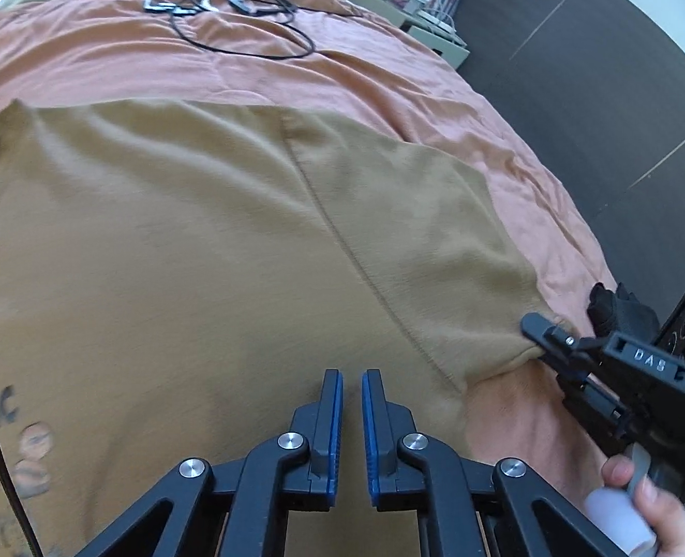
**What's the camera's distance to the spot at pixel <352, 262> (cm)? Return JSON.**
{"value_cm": 15.1}

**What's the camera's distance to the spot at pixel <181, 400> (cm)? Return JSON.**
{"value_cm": 9.4}

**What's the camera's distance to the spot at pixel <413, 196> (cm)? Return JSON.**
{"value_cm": 19.8}

